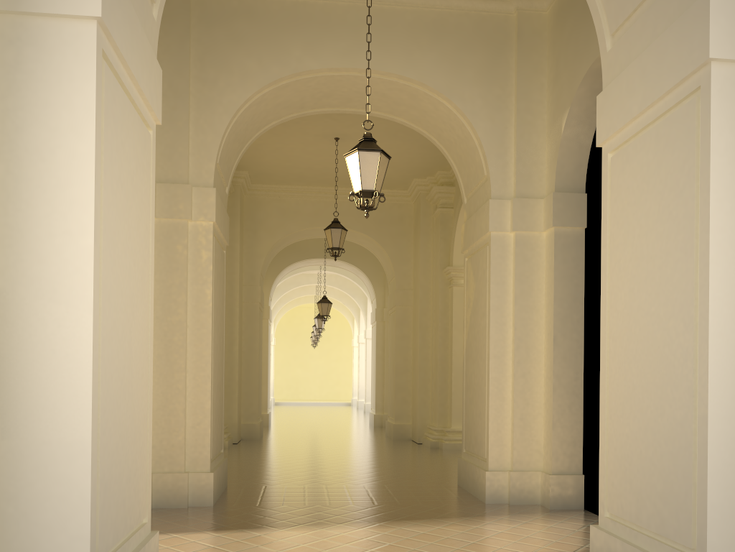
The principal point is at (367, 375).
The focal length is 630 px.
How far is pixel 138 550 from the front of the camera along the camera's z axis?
4.33 metres

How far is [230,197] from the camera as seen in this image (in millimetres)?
15342

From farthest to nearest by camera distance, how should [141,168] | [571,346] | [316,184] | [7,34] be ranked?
[316,184], [571,346], [141,168], [7,34]

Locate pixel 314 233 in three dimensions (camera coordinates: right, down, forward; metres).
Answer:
(-1.48, -3.94, 17.39)

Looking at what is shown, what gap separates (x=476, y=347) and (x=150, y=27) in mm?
5762

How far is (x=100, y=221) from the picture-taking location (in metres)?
3.60

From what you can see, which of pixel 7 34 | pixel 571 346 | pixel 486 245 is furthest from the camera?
pixel 486 245

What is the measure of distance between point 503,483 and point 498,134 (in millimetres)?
4597

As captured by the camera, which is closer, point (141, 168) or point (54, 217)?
point (54, 217)

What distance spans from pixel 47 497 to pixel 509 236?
659 centimetres

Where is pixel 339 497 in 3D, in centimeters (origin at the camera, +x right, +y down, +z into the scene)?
(-39, 165, 859)

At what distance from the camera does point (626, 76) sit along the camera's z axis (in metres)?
4.76

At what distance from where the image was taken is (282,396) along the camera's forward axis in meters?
42.9

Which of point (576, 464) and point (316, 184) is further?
point (316, 184)

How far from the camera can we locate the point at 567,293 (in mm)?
7993

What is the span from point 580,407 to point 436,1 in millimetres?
5572

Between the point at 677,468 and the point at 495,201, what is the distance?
16.7ft

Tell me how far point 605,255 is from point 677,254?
101cm

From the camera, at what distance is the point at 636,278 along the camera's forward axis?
4657mm

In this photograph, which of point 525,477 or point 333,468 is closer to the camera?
point 525,477

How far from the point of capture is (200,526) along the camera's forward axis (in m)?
6.81

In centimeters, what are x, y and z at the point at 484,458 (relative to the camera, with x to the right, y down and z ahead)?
(160, 112, 860)

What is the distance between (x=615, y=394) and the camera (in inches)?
195
